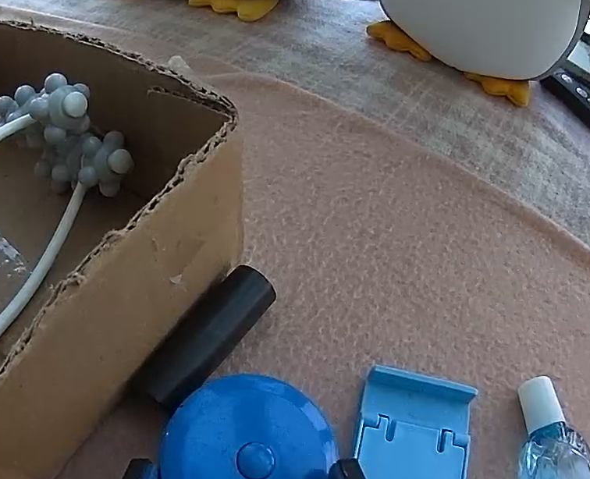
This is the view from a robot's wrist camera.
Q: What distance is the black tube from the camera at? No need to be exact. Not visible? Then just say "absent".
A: 138 millimeters
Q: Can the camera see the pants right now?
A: nope
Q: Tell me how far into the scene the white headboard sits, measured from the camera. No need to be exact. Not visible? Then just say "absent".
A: absent
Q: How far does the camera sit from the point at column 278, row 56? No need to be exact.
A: 262 millimeters
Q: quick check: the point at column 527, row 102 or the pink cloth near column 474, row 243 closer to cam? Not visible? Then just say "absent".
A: the pink cloth near column 474, row 243
